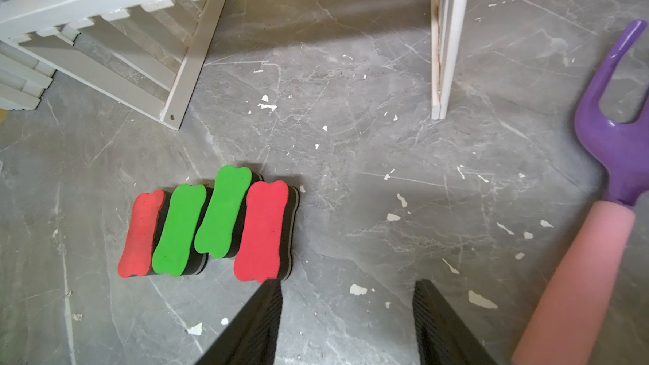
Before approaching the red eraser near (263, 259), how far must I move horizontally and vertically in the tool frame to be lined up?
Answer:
Left by 2.3 inches, down by 2.3 inches.
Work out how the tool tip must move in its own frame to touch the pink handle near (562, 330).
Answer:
Right by 4.4 inches, down by 1.8 inches, forward by 0.5 inches.
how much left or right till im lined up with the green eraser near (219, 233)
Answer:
Left by 4.0 inches.
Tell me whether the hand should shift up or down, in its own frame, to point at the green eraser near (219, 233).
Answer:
Down.
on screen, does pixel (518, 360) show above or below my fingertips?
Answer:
Below.
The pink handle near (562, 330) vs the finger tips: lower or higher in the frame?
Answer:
Lower.
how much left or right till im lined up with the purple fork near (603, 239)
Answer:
Right by 5.6 inches.
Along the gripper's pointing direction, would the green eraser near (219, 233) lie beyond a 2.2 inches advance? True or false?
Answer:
True.
